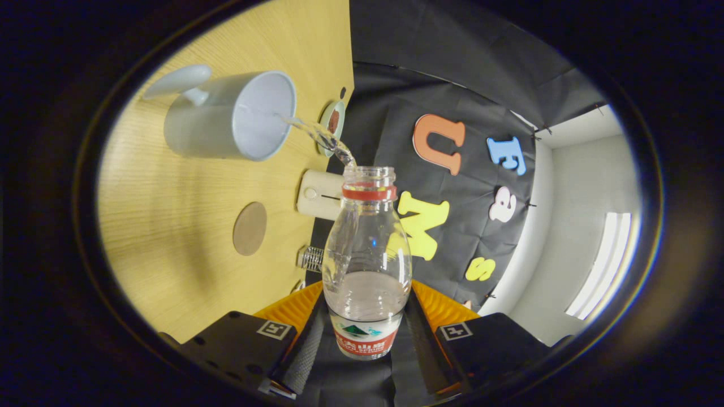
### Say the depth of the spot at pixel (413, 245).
About 91.1 cm.

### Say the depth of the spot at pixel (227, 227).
About 20.6 cm.

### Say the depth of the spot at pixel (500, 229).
About 101.1 cm.

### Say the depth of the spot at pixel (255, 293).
About 29.8 cm.

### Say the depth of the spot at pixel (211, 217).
About 17.0 cm.

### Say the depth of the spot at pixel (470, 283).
About 104.8 cm.

